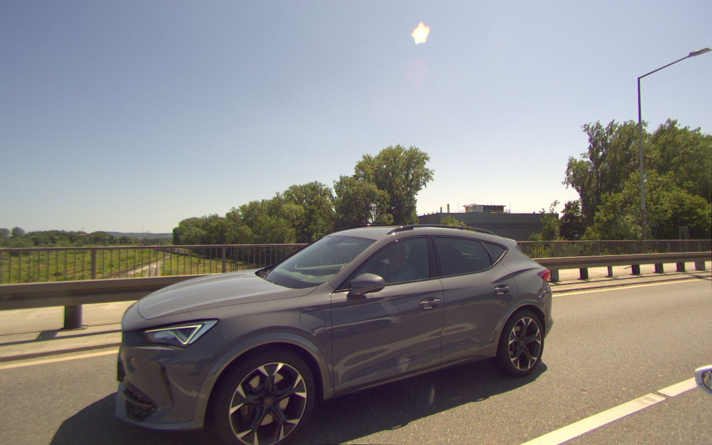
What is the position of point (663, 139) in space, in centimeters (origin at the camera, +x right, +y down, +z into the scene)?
(5880, -1592, 7040)

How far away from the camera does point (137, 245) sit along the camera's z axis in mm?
7563

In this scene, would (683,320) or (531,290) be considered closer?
(531,290)

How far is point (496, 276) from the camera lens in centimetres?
367

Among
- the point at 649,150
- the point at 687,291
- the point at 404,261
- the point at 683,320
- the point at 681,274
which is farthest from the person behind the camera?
the point at 649,150

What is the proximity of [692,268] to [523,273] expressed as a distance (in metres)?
13.6

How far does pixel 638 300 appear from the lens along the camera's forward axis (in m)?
7.75

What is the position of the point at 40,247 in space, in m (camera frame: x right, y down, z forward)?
(-5.98, 0.41, 6.87)

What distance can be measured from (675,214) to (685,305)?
63925 mm

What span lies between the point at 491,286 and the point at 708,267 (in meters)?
15.2

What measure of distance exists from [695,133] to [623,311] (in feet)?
293

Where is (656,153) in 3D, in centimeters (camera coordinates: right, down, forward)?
(5561, -1282, 6830)

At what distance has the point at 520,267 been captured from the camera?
3.94 meters

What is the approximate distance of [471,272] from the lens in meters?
3.46

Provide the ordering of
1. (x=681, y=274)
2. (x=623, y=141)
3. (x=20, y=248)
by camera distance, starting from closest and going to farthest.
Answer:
1. (x=20, y=248)
2. (x=681, y=274)
3. (x=623, y=141)

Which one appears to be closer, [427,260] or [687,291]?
[427,260]

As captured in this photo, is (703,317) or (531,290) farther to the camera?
(703,317)

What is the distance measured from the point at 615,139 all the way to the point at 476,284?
89.6 metres

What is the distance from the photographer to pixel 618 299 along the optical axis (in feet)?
25.7

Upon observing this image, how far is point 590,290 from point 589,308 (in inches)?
91.6

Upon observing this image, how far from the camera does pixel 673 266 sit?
12996mm

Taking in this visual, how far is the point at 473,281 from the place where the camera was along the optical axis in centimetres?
347

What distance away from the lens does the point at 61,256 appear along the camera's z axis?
6923 mm
